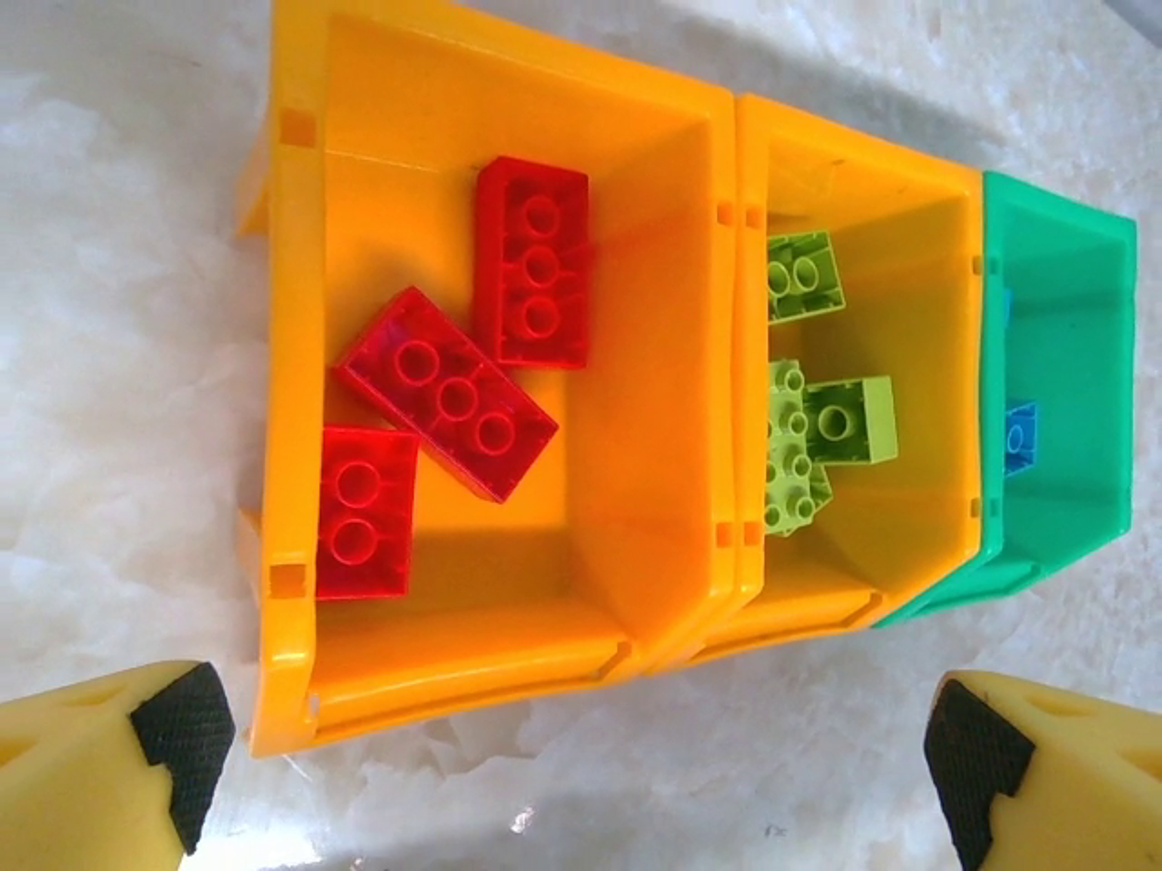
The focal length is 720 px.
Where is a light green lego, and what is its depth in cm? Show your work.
Location: (805, 289)
Edges: (789, 234), (807, 316)
Size in the image = sqrt((807 - 789)^2 + (316 - 234)^2) = 84 px
Physical size: about 3.2 cm
Distance from the camera = focal length * physical size / size in the image = 720 * 3.2 / 84 = 27.4 cm
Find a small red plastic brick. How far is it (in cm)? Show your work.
Location: (413, 363)
Edges: (370, 327), (531, 465)
Size in the image = sqrt((531 - 370)^2 + (465 - 327)^2) = 212 px
Physical size: about 6.5 cm
Distance from the camera = focal length * physical size / size in the image = 720 * 6.5 / 212 = 22.1 cm
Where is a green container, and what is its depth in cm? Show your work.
Location: (1063, 254)
Edges: (999, 595), (1090, 208)
Size in the image = sqrt((1090 - 999)^2 + (595 - 208)^2) = 398 px
Physical size: about 18.2 cm
Distance from the camera = focal length * physical size / size in the image = 720 * 18.2 / 398 = 32.9 cm
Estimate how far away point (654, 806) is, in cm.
28.7
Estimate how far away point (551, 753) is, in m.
0.26
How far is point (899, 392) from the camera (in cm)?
27.5
